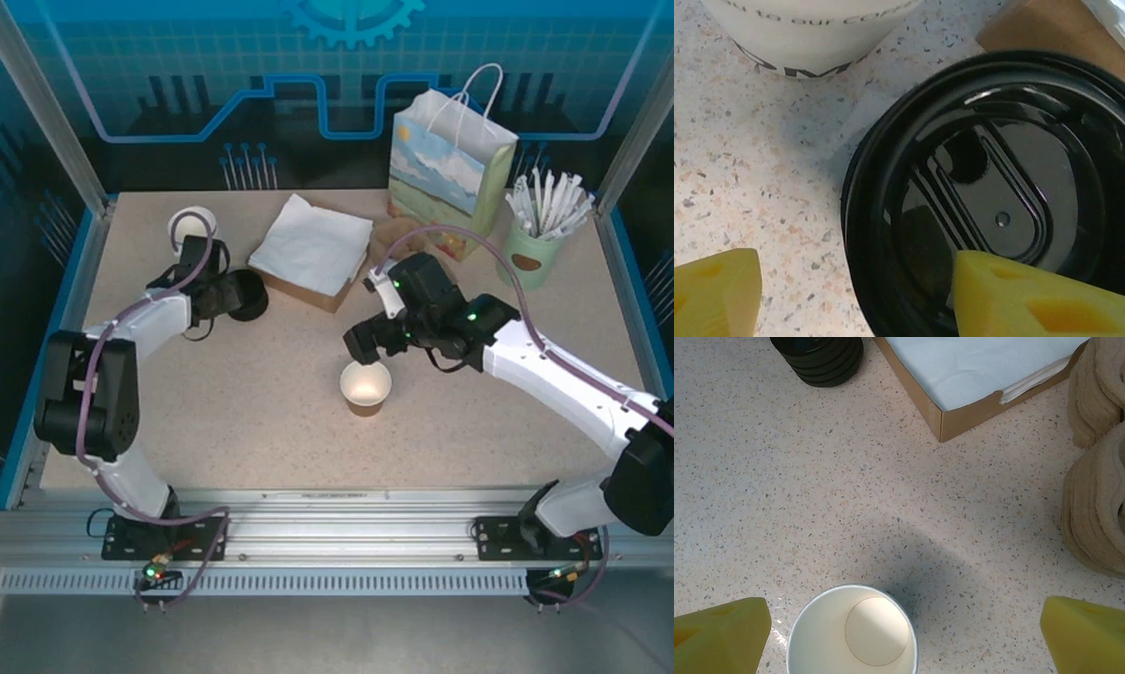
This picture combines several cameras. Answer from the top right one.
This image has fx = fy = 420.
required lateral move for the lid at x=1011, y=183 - Right
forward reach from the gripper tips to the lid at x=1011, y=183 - 30mm
